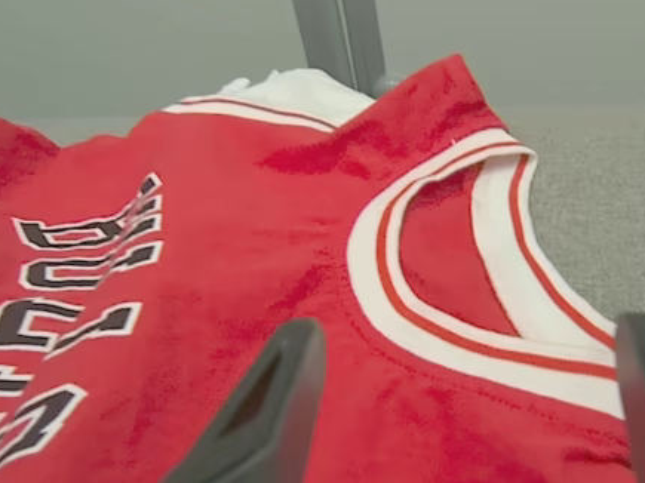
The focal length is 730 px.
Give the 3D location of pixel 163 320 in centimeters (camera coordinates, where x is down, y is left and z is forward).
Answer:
(2.3, 4.5, 22.1)

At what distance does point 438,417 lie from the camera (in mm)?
190

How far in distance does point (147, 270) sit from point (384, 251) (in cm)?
7.7

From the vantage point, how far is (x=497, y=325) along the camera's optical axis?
0.21m

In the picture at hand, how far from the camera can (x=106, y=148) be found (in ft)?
1.12

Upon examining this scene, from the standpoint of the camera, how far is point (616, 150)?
1.001 ft

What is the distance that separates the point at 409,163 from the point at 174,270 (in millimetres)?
109

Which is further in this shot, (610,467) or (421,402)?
(421,402)

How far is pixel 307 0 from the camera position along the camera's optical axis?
0.68 meters

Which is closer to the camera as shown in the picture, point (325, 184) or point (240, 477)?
point (240, 477)

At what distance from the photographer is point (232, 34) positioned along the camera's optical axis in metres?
0.71

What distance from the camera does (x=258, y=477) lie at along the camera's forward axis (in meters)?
0.08

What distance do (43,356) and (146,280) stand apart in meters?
0.04

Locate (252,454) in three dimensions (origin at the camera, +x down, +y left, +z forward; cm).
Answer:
(2.4, 0.8, 8.3)

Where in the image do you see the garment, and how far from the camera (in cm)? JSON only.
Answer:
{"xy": [86, 372], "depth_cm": 20.6}

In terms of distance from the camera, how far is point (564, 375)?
18.9 centimetres

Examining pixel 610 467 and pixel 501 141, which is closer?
pixel 610 467

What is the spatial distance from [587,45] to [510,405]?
531 mm
